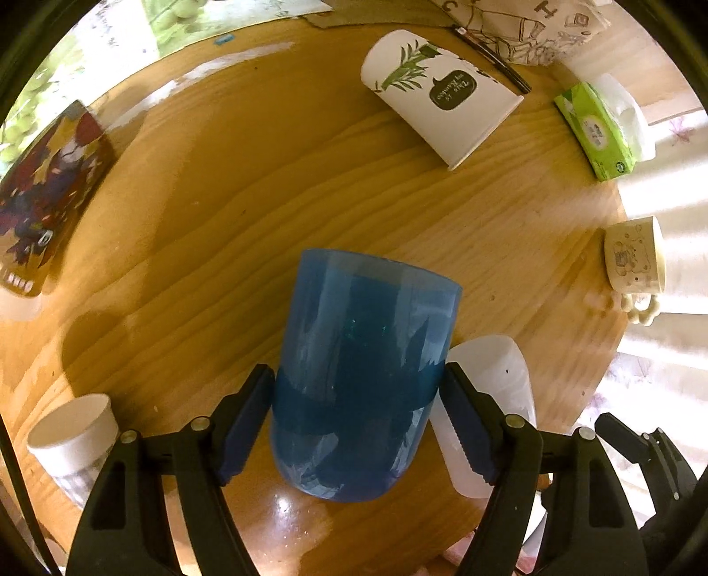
> What's the depth of the blue translucent cup @ (361, 372) in this frame in cm?
Roughly 8.5 cm from the viewpoint.
> Find the real distance, not the image one, between the round wooden table @ (266, 186) and the spot at pixel (459, 476). [cm]
It comes to 20.2 cm.
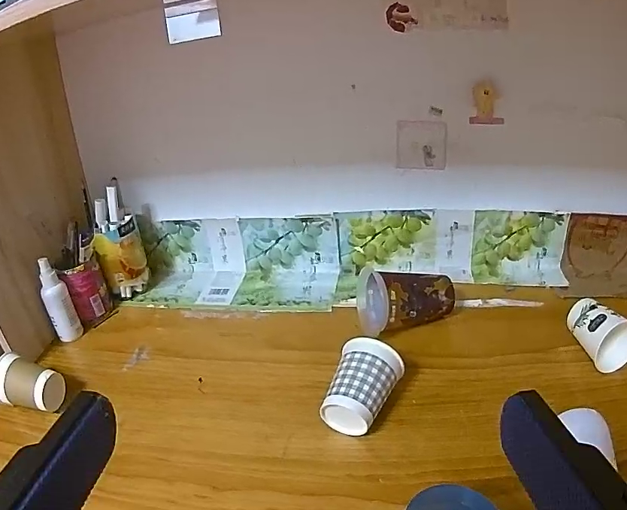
> What's the depth of the white cup @ (591, 430) in this frame in cm?
Roughly 34.4 cm from the viewpoint.
> Find the real distance, not the image one, between the spot at pixel (375, 300) and the white cup @ (591, 430). [cm]
It comes to 30.2 cm.
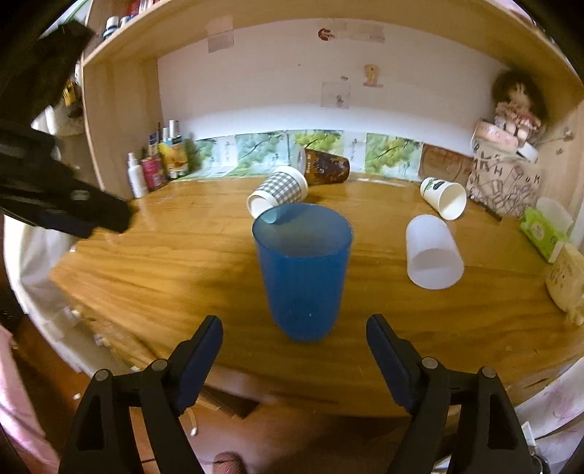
> What's the depth of the brown cup @ (323, 166) in this frame in cm?
Roughly 42.4 cm from the viewpoint.
> Find the real distance, not the image one, between the translucent white cup @ (432, 251) and the checked paper cup @ (278, 190). [cm]
It comes to 22.1 cm.
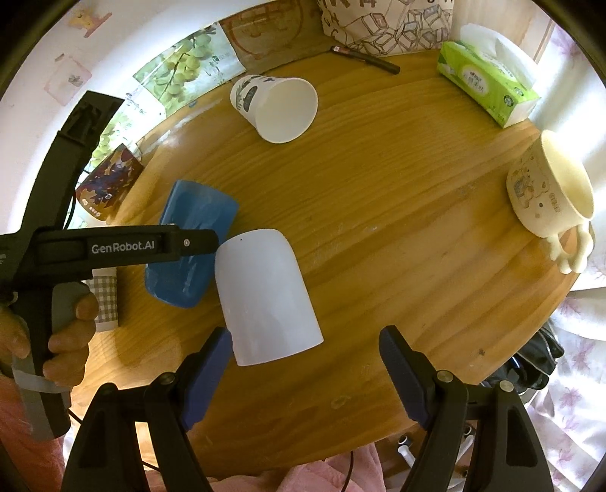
> What's the depth of the spot at pixel (465, 355) in this frame in cm?
Roughly 16.1 cm from the viewpoint.
> Find the real distance, not the image one, between the white cup @ (261, 299) and the spot at pixel (285, 343). [cm]
It comes to 3.1 cm.
